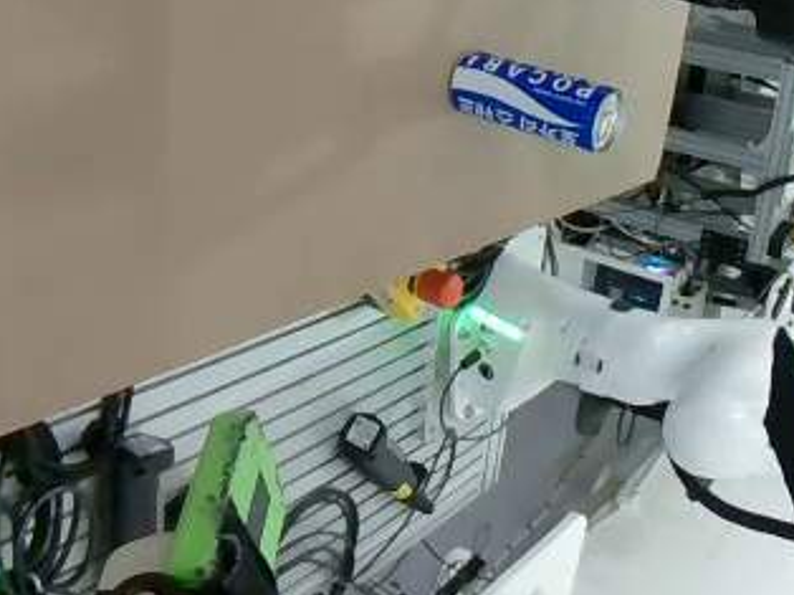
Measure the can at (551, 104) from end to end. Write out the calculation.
True size ≈ 13.9 cm
Edge pixels: (454, 76), (624, 126)
Apparent size = sqrt((624 - 454)^2 + (126 - 76)^2) = 177 px
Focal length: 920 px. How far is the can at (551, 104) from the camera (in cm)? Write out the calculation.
Depth = focal length * true size / apparent size = 920 * 13.9 / 177 = 72.2 cm
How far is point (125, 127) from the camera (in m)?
0.476
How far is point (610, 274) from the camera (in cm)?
317.5
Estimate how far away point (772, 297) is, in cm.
270.3
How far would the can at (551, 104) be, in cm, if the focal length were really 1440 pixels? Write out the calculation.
Depth = focal length * true size / apparent size = 1440 * 13.9 / 177 = 113.1 cm
